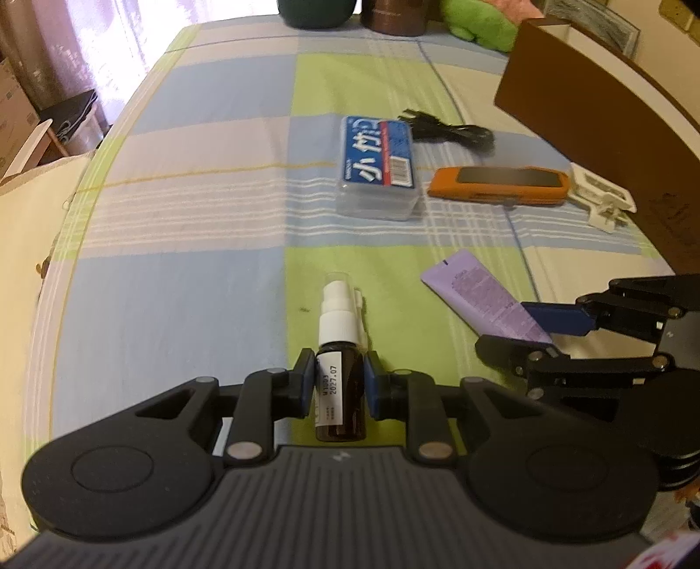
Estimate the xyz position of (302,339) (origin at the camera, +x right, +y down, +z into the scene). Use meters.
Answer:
(-0.022, 0.035, 0.184)

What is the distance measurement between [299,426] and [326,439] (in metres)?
0.040

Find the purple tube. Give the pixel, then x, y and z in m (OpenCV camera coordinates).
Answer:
[476,294], at (0.081, 0.010, 0.184)

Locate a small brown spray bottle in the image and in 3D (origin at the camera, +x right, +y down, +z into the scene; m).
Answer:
(340, 349), at (0.000, 0.032, 0.145)

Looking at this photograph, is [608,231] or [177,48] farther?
[177,48]

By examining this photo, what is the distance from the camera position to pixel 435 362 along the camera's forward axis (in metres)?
0.182

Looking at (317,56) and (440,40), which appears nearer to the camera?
(317,56)

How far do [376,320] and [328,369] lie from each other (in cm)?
6.0

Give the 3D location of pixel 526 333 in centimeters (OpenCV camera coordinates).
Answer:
(10.6, 3.2, 16.4)

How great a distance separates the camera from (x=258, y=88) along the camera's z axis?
298 millimetres

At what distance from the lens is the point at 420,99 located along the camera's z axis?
0.303 meters

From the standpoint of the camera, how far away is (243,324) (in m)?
0.186

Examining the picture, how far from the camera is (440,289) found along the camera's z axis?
0.637 feet

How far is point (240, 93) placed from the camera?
294mm

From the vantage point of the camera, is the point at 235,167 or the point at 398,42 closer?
the point at 235,167

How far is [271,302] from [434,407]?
13.3cm

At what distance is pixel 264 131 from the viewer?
0.865 ft

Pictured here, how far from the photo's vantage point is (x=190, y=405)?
7.7 centimetres

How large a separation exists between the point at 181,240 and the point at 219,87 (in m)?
0.206
